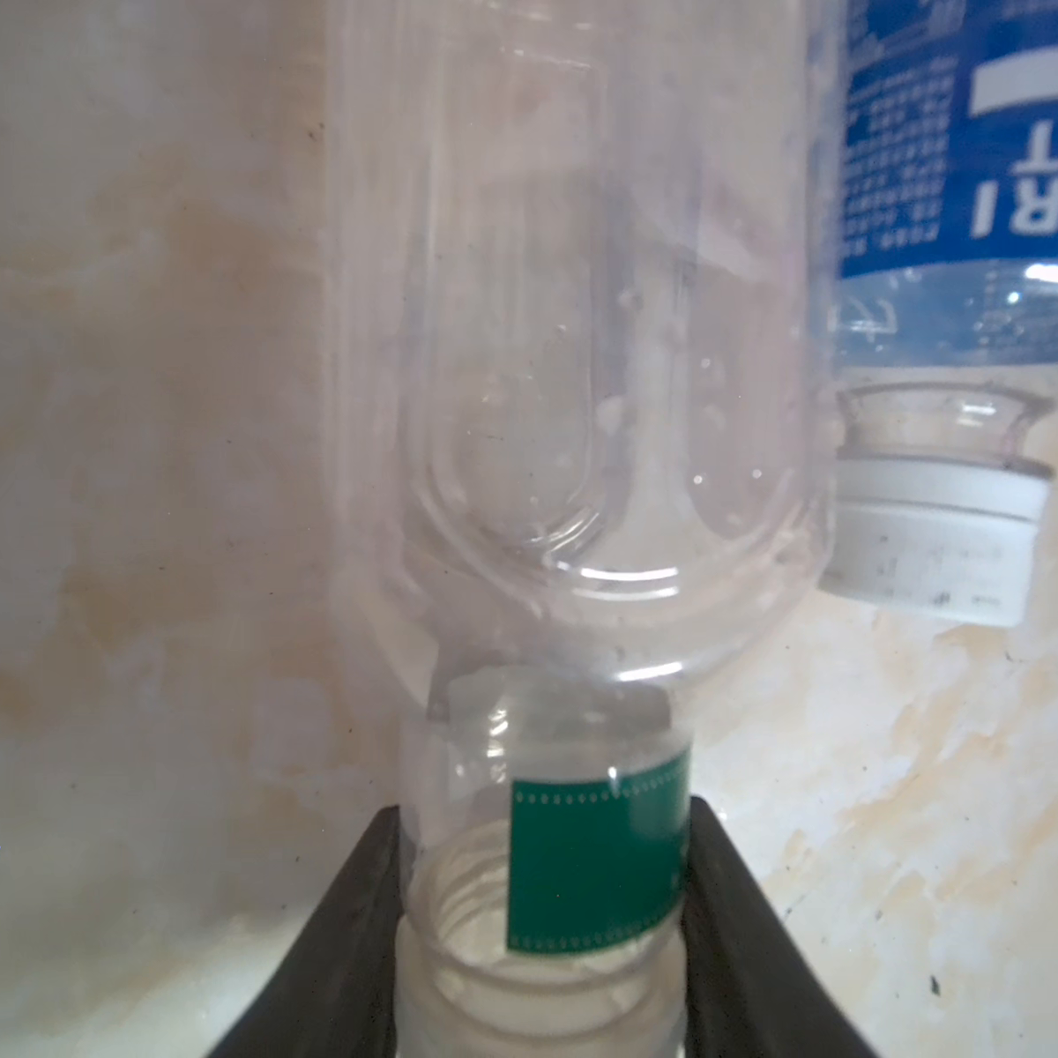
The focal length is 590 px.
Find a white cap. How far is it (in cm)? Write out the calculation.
Position in the image: (937, 523)
Edge pixels: (925, 612), (946, 459)
Size in pixels = sqrt((946 - 925)^2 + (612 - 459)^2) = 154 px
Real size: about 2.2 cm
Distance from the camera = focal length * real size / size in pixels = 590 * 2.2 / 154 = 8.4 cm
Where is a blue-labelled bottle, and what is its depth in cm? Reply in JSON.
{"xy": [1054, 130], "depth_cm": 7.1}
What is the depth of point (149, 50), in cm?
9.1
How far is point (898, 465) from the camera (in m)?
0.092
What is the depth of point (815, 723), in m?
0.135
